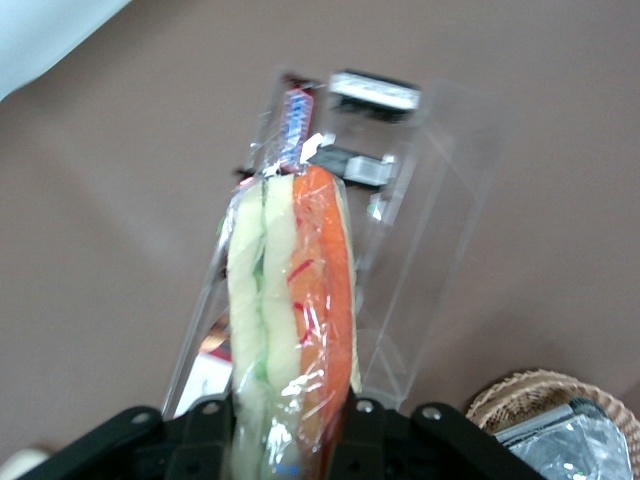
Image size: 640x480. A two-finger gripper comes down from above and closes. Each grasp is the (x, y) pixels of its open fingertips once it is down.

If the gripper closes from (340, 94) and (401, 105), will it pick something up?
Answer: No

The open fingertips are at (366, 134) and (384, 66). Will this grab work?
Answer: Yes

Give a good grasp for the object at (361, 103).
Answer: [[354, 135], [390, 62]]

